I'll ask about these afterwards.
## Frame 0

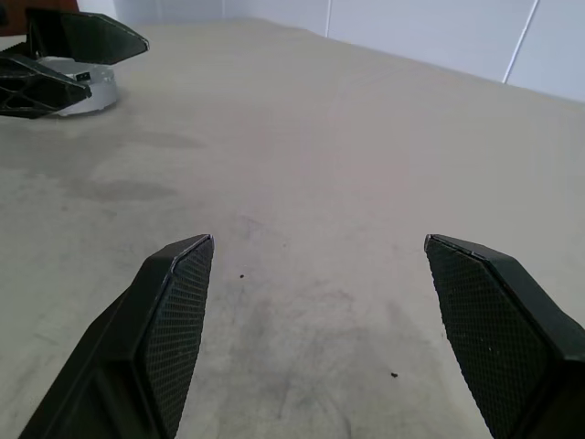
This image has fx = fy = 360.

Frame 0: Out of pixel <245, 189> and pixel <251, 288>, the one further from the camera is pixel <245, 189>.
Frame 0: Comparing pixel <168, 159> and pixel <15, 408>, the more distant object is pixel <168, 159>.
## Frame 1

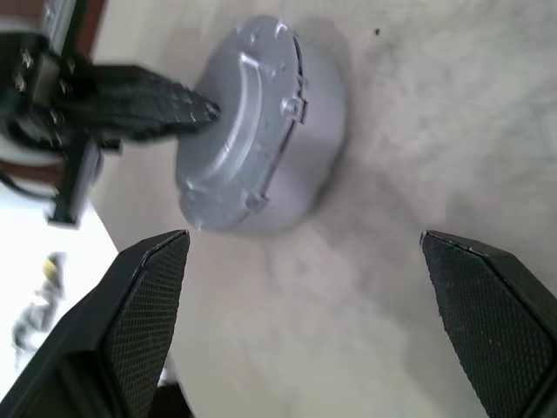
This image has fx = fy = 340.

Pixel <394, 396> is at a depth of 106 mm.
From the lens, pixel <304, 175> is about 128 mm away.
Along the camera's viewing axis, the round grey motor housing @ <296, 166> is 123 mm out.
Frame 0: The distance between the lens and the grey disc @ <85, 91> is 175 mm.
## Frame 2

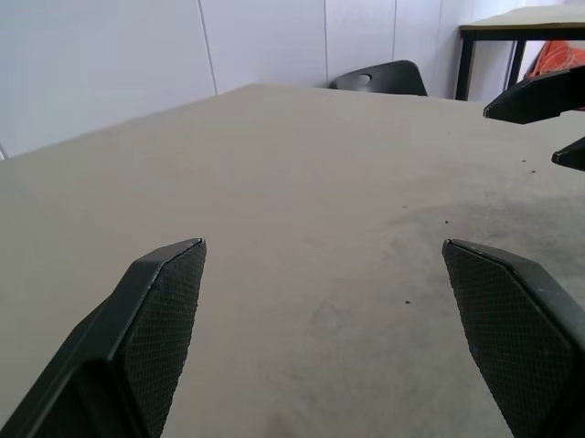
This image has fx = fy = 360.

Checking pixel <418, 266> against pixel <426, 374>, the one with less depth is pixel <426, 374>.
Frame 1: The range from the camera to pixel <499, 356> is 67 mm.
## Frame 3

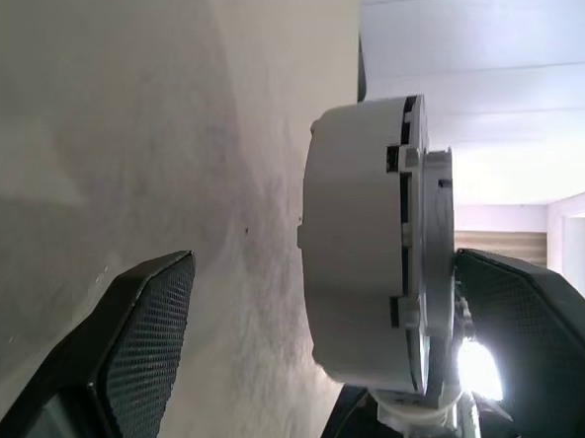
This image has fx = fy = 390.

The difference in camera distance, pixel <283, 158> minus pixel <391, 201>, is 145 mm.
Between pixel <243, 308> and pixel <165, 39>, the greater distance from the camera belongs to pixel <243, 308>.
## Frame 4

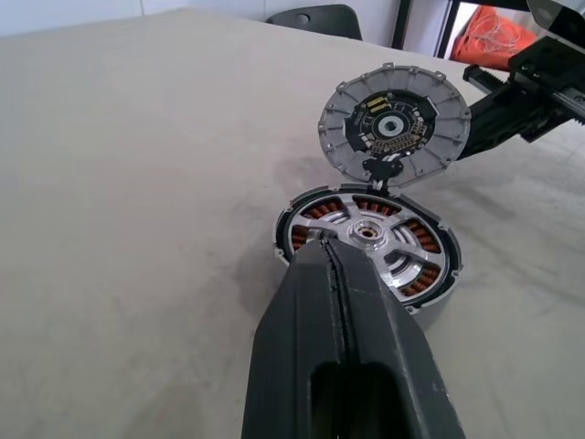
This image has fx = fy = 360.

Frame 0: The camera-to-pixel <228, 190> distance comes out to 275 mm.
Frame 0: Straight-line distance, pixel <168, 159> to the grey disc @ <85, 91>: 135 mm.
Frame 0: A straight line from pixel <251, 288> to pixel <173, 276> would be 130 mm long.
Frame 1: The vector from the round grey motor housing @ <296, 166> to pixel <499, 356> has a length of 81 mm.
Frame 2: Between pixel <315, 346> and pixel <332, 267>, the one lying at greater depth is pixel <332, 267>.
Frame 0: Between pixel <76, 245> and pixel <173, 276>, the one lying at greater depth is pixel <76, 245>.
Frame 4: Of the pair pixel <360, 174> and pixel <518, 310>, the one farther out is pixel <360, 174>.
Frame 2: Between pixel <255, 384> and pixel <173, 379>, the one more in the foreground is pixel <173, 379>.
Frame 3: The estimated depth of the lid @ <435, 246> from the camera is 100 mm.
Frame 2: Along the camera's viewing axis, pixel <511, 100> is 230 mm out.
